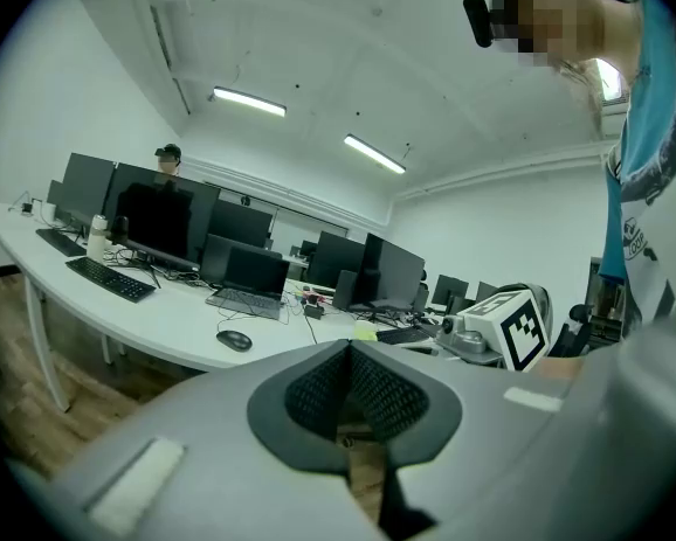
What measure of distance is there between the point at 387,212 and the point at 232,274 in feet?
12.033

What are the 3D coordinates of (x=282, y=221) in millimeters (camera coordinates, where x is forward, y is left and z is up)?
(3616, 1199, 1044)

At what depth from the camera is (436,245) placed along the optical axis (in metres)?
2.663

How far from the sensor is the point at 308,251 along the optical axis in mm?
3414

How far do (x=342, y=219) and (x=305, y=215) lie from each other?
0.806 metres

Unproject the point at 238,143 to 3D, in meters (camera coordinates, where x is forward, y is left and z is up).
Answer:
(2.661, 1.961, 2.405)

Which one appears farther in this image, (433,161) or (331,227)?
(331,227)

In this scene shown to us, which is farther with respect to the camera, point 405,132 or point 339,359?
point 405,132

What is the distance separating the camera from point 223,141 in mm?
2580

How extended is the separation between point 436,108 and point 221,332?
3030 millimetres

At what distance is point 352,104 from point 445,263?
2.830 metres

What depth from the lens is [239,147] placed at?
269.2cm

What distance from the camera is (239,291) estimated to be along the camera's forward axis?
83.3cm

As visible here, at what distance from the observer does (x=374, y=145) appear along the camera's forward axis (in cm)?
270.3

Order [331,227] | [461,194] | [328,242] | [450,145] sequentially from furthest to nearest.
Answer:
[331,227] → [461,194] → [450,145] → [328,242]

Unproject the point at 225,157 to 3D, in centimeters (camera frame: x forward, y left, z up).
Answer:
(266.6, 218.3, 211.2)

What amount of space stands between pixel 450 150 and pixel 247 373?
3423 mm

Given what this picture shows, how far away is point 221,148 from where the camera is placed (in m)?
2.607

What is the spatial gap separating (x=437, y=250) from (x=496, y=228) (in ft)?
3.190

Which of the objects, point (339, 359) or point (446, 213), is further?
point (446, 213)

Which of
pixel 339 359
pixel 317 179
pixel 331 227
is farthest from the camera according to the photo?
pixel 331 227

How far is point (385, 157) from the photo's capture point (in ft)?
7.702

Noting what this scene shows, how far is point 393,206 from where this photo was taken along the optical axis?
382.7 centimetres
